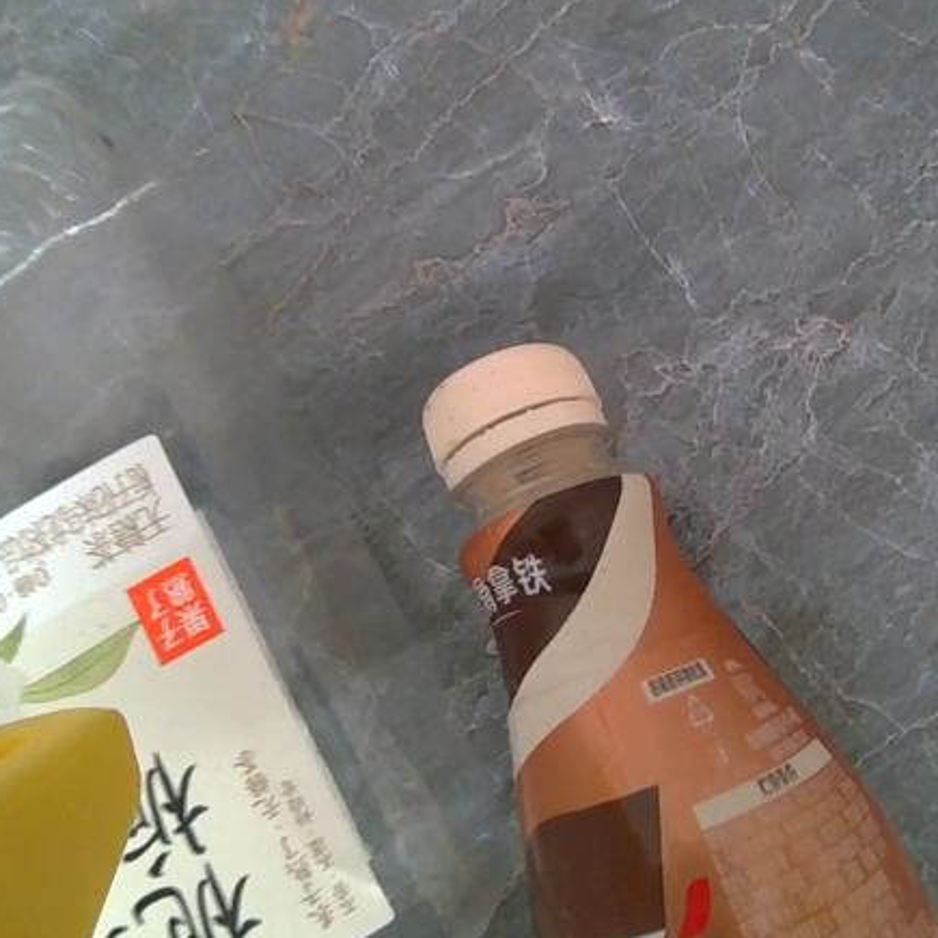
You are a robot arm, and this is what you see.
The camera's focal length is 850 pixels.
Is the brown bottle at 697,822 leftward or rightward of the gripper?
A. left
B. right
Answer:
B. right
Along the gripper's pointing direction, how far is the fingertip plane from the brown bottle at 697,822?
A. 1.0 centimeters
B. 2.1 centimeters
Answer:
A. 1.0 centimeters
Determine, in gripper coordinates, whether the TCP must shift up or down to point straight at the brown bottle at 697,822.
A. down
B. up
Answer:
A. down
